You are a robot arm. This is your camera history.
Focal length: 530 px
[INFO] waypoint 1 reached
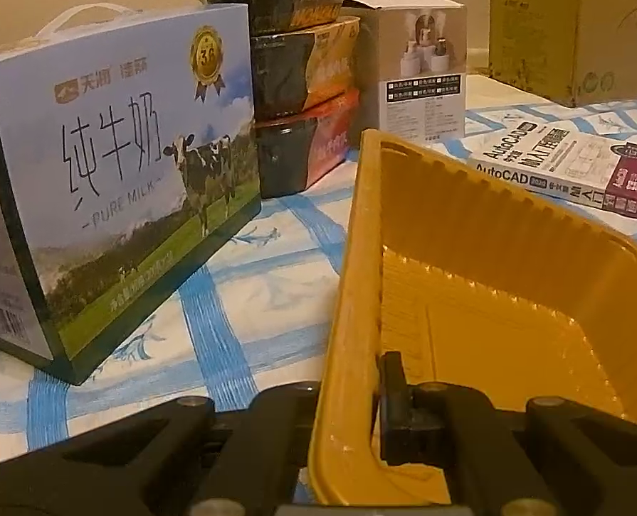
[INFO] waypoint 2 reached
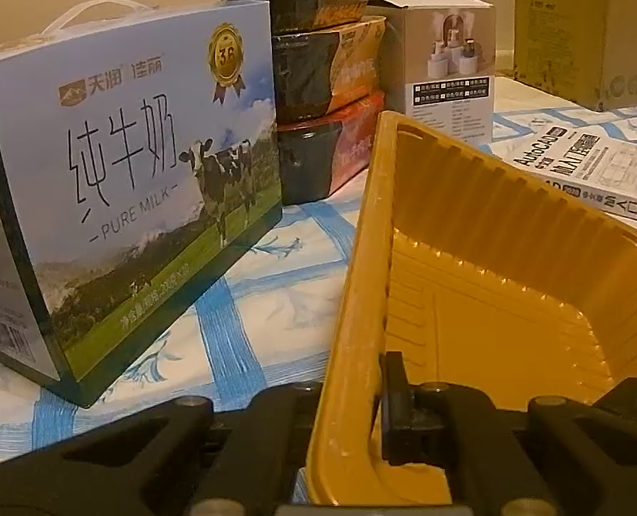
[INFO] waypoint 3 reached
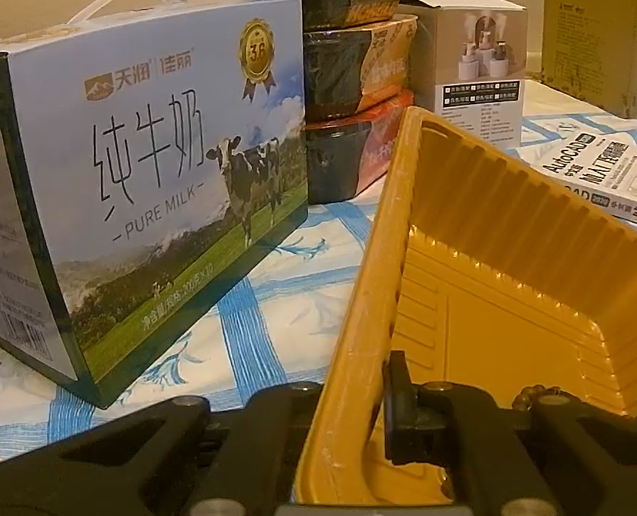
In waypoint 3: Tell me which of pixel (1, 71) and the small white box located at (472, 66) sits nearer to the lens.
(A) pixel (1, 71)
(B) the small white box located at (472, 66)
A
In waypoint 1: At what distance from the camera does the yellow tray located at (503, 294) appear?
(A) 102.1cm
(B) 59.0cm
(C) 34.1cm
C
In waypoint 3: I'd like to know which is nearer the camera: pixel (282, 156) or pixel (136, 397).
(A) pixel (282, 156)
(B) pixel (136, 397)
B
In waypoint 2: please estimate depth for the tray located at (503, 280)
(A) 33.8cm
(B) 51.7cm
A
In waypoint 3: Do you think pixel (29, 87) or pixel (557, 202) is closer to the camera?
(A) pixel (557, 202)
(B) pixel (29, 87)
B
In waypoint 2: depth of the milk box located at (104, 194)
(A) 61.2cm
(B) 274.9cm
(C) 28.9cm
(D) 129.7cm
C
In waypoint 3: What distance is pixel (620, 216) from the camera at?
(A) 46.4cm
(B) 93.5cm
A
